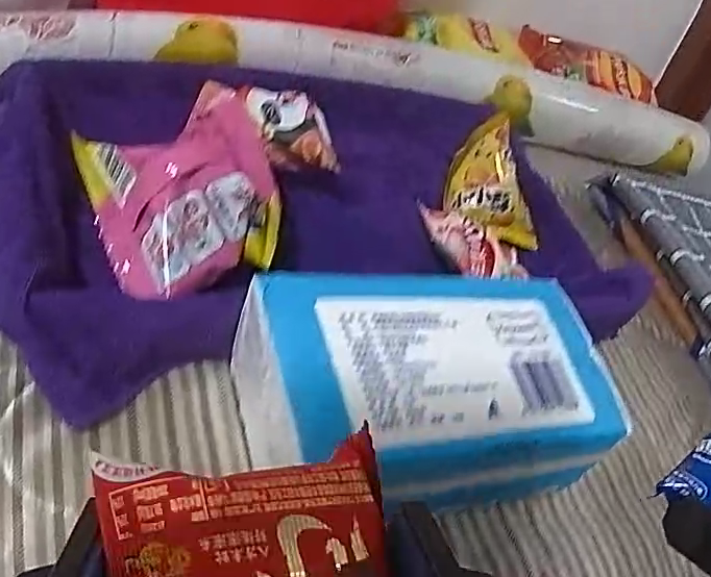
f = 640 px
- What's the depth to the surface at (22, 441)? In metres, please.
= 0.220
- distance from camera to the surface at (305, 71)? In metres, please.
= 0.417
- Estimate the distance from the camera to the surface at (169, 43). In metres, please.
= 0.371
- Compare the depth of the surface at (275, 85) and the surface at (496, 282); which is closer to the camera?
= surface at (496, 282)
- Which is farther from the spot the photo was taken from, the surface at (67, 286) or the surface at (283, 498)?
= surface at (67, 286)
